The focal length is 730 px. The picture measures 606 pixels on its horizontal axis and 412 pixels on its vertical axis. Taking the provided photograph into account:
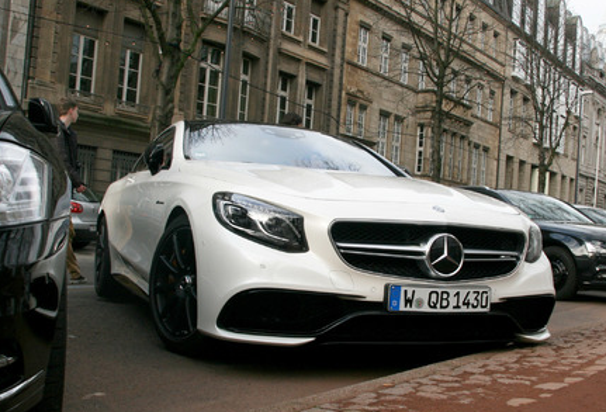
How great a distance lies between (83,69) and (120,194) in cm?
1913

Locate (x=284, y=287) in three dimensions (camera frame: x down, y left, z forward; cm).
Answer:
(40, 9, 358)

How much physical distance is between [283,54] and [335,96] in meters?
3.79

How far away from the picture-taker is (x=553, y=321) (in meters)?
7.13

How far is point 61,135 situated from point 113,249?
1.72 m

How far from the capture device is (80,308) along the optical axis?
6.02 m

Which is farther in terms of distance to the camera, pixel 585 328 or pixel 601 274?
pixel 601 274

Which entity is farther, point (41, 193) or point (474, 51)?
point (474, 51)

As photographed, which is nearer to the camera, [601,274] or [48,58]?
[601,274]

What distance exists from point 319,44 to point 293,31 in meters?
1.78

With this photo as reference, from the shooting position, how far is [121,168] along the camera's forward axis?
25000 millimetres

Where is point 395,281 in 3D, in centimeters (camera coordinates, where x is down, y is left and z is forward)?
(39, -48, 377)

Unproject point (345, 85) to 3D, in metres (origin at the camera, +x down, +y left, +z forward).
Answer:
(-5.78, -2.03, 34.97)

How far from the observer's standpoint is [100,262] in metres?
6.58

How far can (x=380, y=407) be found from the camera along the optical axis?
2990mm

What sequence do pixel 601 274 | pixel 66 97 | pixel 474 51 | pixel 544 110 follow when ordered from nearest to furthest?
pixel 601 274 < pixel 66 97 < pixel 544 110 < pixel 474 51

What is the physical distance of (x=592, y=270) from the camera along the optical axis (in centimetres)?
954

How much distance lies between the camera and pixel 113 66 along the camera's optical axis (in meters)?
24.4

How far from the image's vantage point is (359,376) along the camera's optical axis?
4026mm

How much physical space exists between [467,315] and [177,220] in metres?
1.73

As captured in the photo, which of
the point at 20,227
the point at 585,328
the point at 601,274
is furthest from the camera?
the point at 601,274

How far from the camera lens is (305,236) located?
370 cm

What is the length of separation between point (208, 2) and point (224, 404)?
26.0 meters
